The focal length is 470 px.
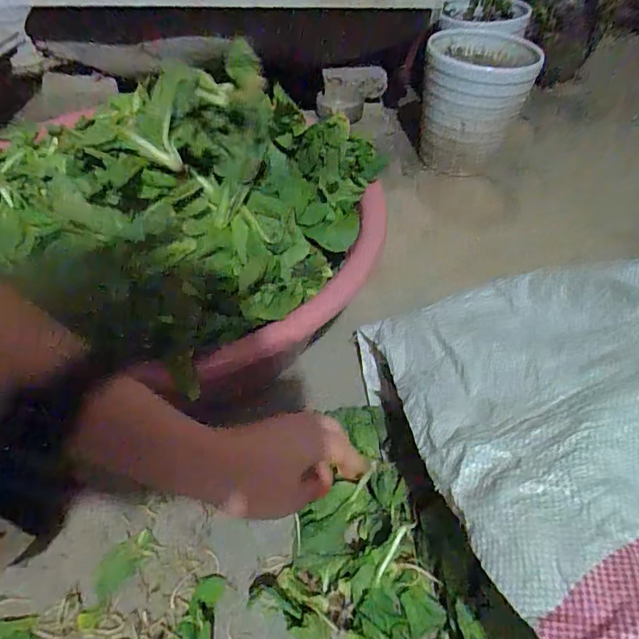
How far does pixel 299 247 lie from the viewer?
0.432 metres

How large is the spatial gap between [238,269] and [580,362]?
283 mm

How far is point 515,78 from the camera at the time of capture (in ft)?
2.271

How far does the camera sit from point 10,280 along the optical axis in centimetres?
30.3

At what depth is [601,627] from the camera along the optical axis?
0.205 meters

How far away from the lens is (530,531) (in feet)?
0.822

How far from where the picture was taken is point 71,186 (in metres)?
0.340

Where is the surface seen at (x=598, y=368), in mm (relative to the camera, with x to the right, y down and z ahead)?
(215, 38, 358)

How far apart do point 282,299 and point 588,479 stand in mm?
243

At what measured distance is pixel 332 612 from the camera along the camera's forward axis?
0.377 metres

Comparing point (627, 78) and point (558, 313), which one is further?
point (627, 78)

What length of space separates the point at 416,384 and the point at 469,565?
0.491ft

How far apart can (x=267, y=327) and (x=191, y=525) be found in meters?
0.215

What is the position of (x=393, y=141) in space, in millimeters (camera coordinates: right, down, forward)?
(123, -298, 778)

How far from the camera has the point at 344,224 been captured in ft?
1.482

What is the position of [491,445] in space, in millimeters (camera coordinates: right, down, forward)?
(115, 85, 312)

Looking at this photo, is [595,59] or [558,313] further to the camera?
[595,59]

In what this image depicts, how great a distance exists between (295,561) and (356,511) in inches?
2.68

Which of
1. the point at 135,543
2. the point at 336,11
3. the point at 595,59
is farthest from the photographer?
the point at 595,59

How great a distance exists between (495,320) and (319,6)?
21.02 inches

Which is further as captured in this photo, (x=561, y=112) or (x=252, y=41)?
(x=561, y=112)

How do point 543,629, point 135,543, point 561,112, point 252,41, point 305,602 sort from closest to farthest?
point 543,629 < point 305,602 < point 135,543 < point 252,41 < point 561,112

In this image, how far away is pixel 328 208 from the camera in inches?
17.90
